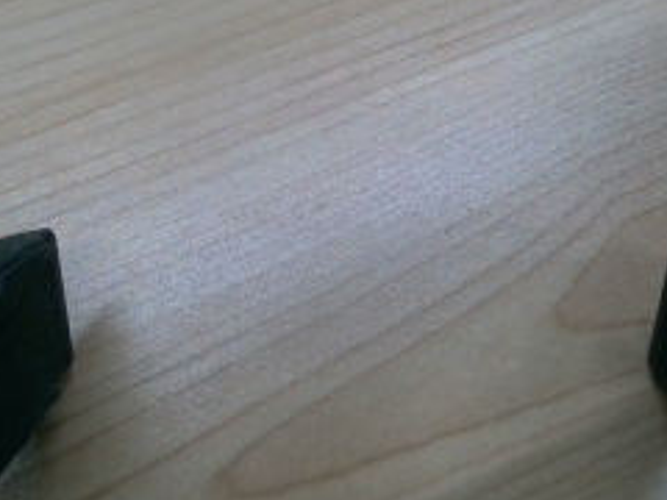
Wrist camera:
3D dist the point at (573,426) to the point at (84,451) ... 75 millimetres
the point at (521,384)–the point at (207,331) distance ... 51 millimetres
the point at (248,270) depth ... 104 millimetres
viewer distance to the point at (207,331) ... 100 millimetres
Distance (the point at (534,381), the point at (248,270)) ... 50 millimetres
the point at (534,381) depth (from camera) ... 100 millimetres
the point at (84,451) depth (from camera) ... 91 millimetres
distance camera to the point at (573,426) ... 97 millimetres
